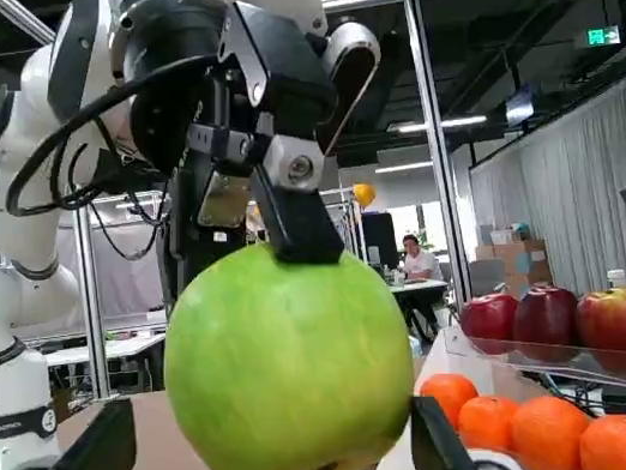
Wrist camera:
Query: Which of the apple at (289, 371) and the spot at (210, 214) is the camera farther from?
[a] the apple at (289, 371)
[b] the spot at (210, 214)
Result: [b]
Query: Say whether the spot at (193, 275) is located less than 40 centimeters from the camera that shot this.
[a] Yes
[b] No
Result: [a]
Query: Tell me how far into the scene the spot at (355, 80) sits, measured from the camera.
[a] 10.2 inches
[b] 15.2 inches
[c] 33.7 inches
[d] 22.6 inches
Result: [a]
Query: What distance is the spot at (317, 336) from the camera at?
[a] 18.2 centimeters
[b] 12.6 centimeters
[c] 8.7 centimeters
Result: [b]
